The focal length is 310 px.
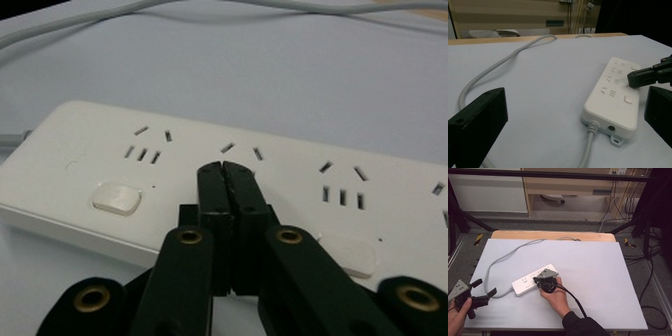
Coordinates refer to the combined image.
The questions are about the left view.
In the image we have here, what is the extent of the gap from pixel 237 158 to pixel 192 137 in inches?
0.92

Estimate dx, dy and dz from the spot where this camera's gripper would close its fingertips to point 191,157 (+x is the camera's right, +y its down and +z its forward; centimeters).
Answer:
(-1.2, -1.1, 1.8)

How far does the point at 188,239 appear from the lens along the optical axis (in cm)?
7.1

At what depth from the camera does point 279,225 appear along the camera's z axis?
0.075 m

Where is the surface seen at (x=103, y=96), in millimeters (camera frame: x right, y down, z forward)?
(-84, -49, 202)

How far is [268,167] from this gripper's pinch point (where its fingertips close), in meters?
0.026

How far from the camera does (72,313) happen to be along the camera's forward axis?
51 mm

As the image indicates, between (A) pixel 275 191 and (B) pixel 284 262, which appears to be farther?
(A) pixel 275 191

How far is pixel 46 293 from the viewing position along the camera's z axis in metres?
0.116

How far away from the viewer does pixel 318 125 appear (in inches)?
7.44

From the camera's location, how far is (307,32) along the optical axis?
0.883 ft

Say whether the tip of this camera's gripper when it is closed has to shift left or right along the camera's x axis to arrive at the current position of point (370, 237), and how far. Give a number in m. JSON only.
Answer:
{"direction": "right", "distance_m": 0.052}

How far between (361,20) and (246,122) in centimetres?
18.0

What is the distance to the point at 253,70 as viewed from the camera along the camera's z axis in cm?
22.8

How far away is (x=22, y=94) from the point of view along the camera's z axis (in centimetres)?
20.2

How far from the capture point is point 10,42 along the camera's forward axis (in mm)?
230

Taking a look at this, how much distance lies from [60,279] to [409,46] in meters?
0.290

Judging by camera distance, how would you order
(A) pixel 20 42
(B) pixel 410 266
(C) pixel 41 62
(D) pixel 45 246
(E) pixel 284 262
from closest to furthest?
(E) pixel 284 262 → (B) pixel 410 266 → (D) pixel 45 246 → (C) pixel 41 62 → (A) pixel 20 42

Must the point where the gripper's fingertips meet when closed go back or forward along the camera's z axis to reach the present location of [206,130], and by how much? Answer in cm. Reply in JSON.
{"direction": "forward", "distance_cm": 2.9}

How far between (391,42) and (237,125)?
165 mm

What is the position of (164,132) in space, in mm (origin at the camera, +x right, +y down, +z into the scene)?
(-28, -17, 140)

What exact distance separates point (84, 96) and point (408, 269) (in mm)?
201

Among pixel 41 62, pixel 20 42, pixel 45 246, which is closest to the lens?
pixel 45 246

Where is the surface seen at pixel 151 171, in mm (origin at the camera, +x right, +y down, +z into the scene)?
(-30, 1, 124)

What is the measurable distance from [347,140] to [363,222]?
0.261 feet

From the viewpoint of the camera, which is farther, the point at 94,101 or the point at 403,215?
the point at 94,101

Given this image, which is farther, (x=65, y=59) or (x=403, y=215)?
(x=65, y=59)
